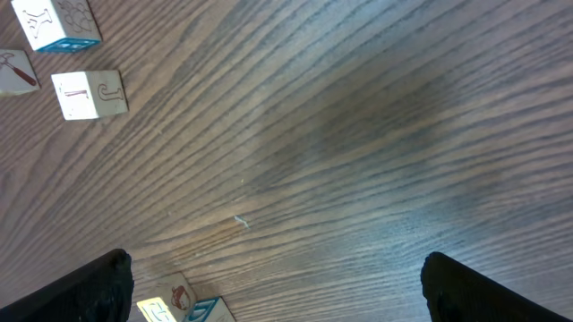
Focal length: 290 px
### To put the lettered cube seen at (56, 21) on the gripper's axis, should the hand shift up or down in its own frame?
up

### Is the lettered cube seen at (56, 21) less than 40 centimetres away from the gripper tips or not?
yep

